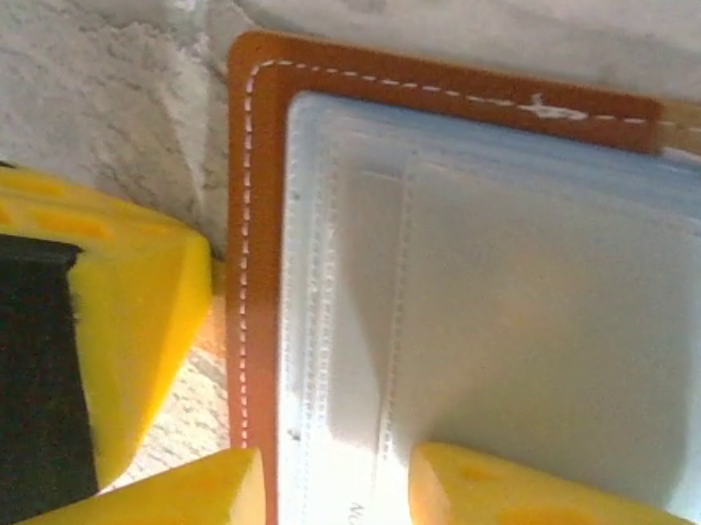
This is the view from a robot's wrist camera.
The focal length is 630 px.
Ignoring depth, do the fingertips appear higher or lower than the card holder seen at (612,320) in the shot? lower
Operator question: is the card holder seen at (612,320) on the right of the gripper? yes
